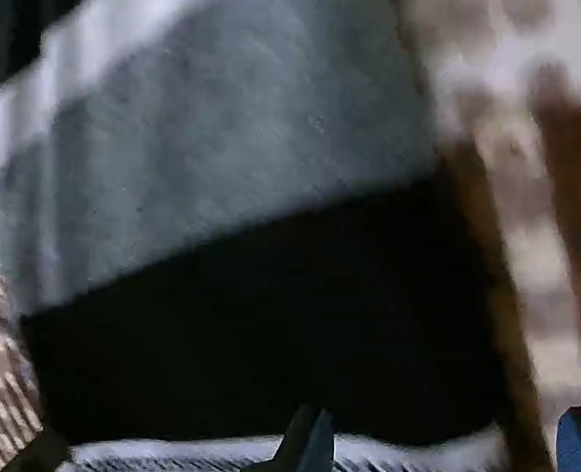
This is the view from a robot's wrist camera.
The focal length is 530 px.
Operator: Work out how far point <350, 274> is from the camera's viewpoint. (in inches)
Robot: Approximately 6.0 inches.
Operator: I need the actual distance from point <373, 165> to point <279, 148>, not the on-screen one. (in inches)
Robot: That's roughly 1.1 inches.
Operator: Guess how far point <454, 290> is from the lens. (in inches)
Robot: I'd estimate 5.8 inches.
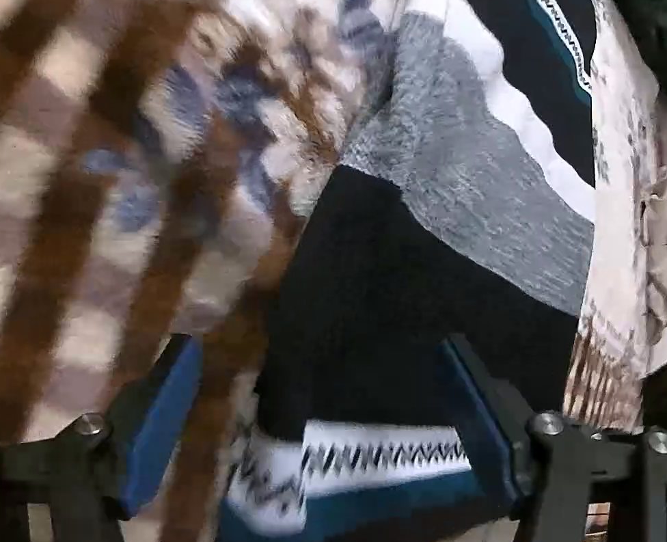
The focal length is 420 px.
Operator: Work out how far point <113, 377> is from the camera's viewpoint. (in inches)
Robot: Approximately 4.3 inches.
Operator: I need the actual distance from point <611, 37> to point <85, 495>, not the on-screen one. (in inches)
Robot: That's roughly 29.6 inches.
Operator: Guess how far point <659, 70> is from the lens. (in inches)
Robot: I'd estimate 27.3 inches.
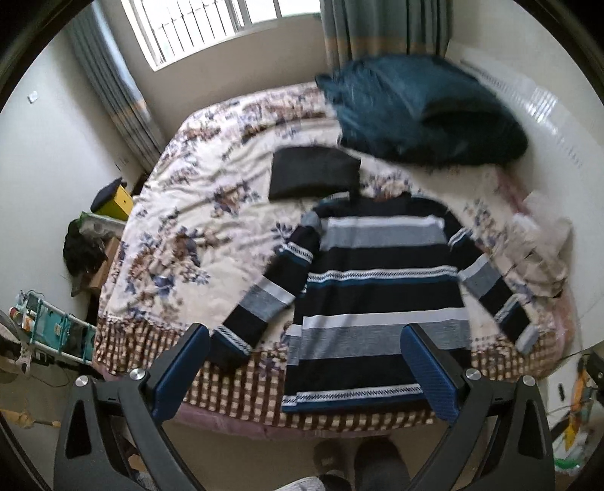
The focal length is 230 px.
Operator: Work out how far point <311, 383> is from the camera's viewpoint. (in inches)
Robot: Approximately 16.9 inches.
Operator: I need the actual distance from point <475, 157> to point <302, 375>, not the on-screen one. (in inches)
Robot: That's roughly 36.1 inches.
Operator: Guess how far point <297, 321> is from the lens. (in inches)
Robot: I'd estimate 19.7 inches.
